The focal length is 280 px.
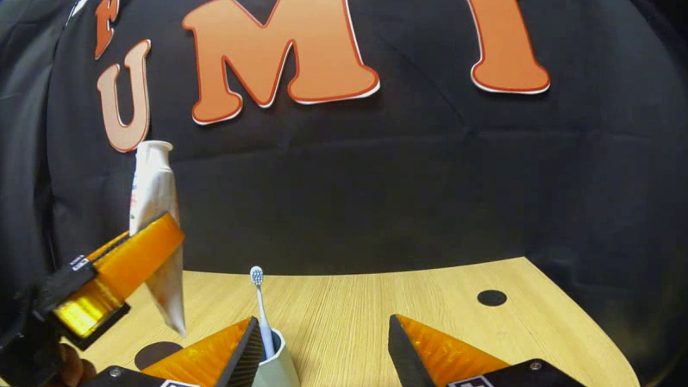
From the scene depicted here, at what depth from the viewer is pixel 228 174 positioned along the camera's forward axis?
49.1cm

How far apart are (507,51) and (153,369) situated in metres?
0.568

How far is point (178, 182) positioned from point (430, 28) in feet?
1.940

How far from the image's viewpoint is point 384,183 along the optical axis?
45.4 cm

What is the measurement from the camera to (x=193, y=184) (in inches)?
20.11

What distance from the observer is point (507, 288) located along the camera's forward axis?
38.4cm

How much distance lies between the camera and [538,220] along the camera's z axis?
0.428m

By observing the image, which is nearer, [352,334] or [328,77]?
[352,334]

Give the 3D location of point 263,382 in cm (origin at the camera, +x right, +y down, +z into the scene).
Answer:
(-7.3, 20.7, 19.8)

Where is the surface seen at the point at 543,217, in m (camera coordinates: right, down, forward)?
(0.385, 0.047, 0.424)

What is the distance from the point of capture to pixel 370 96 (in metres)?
0.409

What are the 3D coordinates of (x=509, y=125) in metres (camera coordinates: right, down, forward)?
(0.278, -0.129, 0.385)

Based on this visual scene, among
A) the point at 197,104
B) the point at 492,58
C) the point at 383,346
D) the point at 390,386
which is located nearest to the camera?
the point at 390,386

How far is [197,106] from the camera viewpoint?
0.455 meters

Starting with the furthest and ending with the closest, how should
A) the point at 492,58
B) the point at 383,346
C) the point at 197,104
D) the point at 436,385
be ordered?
the point at 197,104 > the point at 492,58 > the point at 383,346 > the point at 436,385

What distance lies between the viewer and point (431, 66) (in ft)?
1.238

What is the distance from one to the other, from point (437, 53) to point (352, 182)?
286mm

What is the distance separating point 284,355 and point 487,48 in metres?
0.552

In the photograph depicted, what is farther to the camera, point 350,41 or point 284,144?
point 284,144

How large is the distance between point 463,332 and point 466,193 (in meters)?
0.253

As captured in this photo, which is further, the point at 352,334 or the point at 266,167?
the point at 266,167

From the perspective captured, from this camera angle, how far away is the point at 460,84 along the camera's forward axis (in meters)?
0.379

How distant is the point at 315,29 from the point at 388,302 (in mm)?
522
